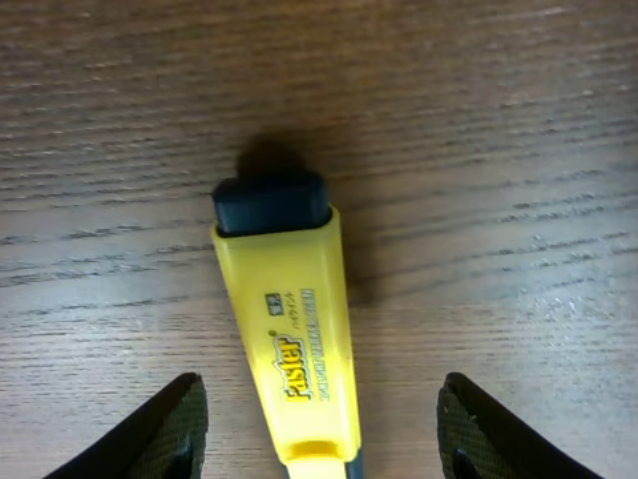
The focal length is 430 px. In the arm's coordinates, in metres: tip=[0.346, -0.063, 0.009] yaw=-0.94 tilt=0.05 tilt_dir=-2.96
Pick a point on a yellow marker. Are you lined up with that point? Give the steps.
Yellow marker: pixel (275, 234)
Going straight down, the gripper lands at: (323, 386)
Error right in the image ≈ -0.009 m
Error up in the image ≈ 0.038 m
Image right, in the arm's axes = (cos(yaw), sin(yaw)) = (cos(-0.94), sin(-0.94)) = (0.590, -0.808)
Image up, in the arm's axes = (-sin(yaw), cos(yaw)) = (0.808, 0.590)
Move = error right × image right + error up × image up = -0.009 × (0.590, -0.808) + 0.038 × (0.808, 0.590) = (0.025, 0.030) m
Goal = tip + move = (0.346, -0.063) + (0.025, 0.030) = (0.371, -0.033) m
Distance to move = √(0.025² + 0.030²) = 0.039 m
Lined up (within 0.02 m)? 0.039 ≥ 0.02, so no
